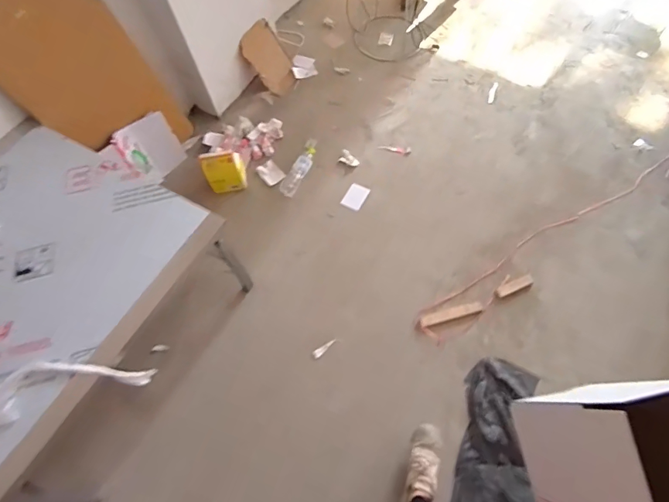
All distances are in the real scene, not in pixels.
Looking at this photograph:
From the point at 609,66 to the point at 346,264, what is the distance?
1.81 m

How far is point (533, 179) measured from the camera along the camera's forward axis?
185.9 cm

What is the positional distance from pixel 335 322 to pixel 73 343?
0.79m

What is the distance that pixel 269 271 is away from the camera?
5.610 feet

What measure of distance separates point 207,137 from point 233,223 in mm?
463

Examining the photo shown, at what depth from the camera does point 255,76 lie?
2.10 metres

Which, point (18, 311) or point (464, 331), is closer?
point (18, 311)

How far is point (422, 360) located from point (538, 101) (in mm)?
1429

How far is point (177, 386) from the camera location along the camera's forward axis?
1.59 meters

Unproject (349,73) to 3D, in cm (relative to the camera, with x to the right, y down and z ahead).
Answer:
(7.7, -90.3, 217.7)

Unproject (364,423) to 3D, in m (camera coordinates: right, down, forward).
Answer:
(0.103, 0.558, 1.508)

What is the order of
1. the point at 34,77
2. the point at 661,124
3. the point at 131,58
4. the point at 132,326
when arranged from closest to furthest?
the point at 132,326
the point at 34,77
the point at 131,58
the point at 661,124

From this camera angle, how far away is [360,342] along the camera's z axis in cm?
159.4

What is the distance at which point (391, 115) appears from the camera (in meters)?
2.06

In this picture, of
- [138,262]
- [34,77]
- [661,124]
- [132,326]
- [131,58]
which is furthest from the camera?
[661,124]

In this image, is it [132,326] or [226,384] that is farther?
[226,384]

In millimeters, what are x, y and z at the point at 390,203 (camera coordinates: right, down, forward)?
(243, -203, 1862)

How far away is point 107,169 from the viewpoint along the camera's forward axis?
52.83 inches

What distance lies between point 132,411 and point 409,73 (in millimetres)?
1865

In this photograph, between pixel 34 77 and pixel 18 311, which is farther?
pixel 34 77

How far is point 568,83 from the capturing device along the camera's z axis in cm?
217.9

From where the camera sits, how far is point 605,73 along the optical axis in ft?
6.86

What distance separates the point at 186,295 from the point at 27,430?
0.70 metres
